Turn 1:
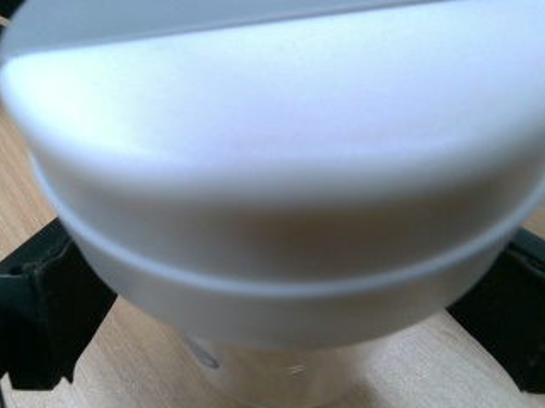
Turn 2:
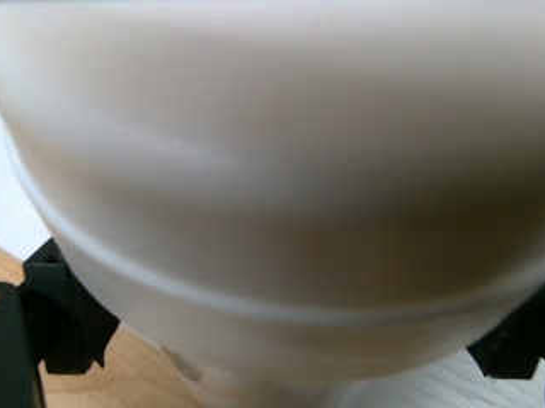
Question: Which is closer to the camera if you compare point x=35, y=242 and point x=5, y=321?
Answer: Point x=5, y=321.

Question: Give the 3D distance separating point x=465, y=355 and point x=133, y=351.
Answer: 123 mm.

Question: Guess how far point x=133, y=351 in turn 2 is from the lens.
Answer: 142 mm.

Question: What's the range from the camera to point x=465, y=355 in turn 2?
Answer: 135 mm.

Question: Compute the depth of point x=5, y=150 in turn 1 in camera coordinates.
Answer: 209 mm.

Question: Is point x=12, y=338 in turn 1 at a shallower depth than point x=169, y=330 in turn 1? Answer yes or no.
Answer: Yes.

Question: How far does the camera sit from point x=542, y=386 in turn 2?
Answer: 111 mm.

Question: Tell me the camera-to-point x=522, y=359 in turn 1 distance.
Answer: 70 mm.

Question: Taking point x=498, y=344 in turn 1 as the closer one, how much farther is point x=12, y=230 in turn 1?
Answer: 98 mm.

